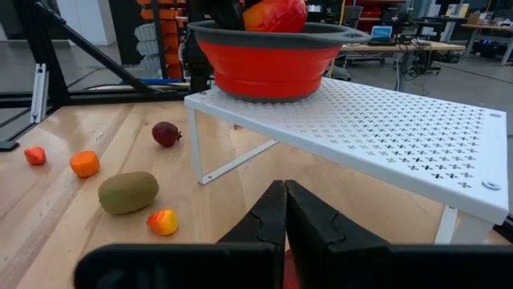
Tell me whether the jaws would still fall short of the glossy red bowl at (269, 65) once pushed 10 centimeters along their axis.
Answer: Yes.
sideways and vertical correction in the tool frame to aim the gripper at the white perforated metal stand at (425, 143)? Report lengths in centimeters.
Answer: right: 13.4, then down: 2.0
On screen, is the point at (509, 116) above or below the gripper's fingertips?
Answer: Above.
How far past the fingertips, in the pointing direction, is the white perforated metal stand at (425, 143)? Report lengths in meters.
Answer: 0.115
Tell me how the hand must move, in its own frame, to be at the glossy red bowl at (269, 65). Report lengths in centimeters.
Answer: right: 0.1, then up: 4.0, then forward: 17.0
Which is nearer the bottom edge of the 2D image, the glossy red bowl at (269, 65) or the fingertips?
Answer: The fingertips.
